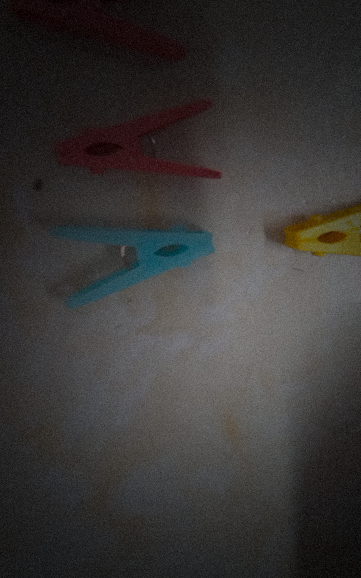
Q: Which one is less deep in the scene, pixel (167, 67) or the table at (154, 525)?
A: pixel (167, 67)
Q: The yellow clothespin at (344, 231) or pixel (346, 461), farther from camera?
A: pixel (346, 461)
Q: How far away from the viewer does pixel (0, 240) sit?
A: around 0.142 m
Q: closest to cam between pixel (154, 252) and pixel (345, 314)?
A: pixel (154, 252)
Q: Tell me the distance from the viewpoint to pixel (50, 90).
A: around 0.129 m
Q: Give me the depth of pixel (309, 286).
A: around 0.159 m
